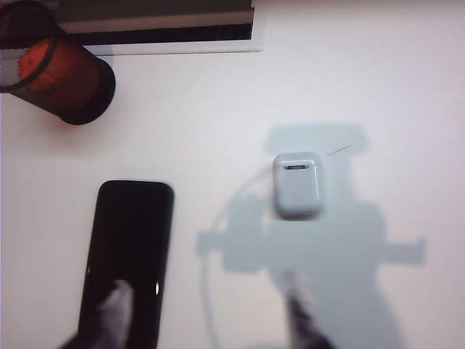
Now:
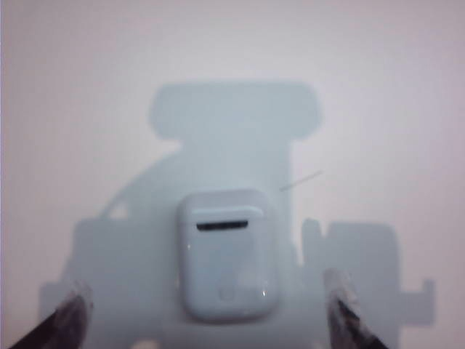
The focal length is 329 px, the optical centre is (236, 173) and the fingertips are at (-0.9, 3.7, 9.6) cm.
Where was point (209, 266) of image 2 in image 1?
[289, 185]
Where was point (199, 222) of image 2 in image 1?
[284, 165]
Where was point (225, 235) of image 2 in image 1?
[297, 172]
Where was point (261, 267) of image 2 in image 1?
[315, 186]
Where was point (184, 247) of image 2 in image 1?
[276, 177]
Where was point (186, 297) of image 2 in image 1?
[278, 201]
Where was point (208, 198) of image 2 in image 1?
[289, 155]
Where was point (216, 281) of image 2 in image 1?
[292, 192]
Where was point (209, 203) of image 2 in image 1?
[289, 157]
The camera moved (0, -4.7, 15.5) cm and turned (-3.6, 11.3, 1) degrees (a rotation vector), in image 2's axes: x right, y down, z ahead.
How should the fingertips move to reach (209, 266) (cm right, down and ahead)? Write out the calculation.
Same point in image 1: (289, 185)
Lens distortion: small
Without the rotation = (289, 185) rotated by (3.6, -11.3, -1) degrees = (224, 164)
Disparity in y = 164 - 266 = -102 px
Pixels from centre = 164 - 173 = -9 px
Depth = (focal length · move down - pixels from centre · move ahead) / disparity = (329 · (-4.7) - (-9) · 15.5) / (-102) = (-1546.3 - (-139.5)) / (-102) = -1406.8 / (-102) = 13.8 cm
Right of the camera = (x - centre x) · depth / focal length = (209 - 236) · 13.8 / 329 = -1.1 cm
Down from the camera = (y - centre y) · depth / focal length = (266 - 173) · 13.8 / 329 = 3.9 cm
Offset = (right, down, depth) - fingertips = (-1.1, 3.9, 13.8) - (-0.9, 3.7, 9.6) = (-0.2, 0.2, 4.2) cm
Would closing now pinch that exact spot? no
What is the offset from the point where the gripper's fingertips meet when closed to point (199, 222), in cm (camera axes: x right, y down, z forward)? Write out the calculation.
Same point in image 1: (284, 165)
Lens distortion: small
Without the rotation = (284, 165) rotated by (3.6, -11.3, -1) degrees = (218, 144)
Disparity in y = 144 - 222 = -78 px
Pixels from centre = 144 - 173 = -29 px
Depth = (focal length · move down - pixels from centre · move ahead) / disparity = (329 · (-4.7) - (-29) · 15.5) / (-78) = (-1546.3 - (-449.5)) / (-78) = -1096.8 / (-78) = 14.1 cm
Right of the camera = (x - centre x) · depth / focal length = (199 - 236) · 14.1 / 329 = -1.6 cm
Down from the camera = (y - centre y) · depth / focal length = (222 - 173) · 14.1 / 329 = 2.1 cm
Offset = (right, down, depth) - fingertips = (-1.6, 2.1, 14.1) - (-0.9, 3.7, 9.6) = (-0.7, -1.6, 4.5) cm
Would closing now pinch that exact spot? no
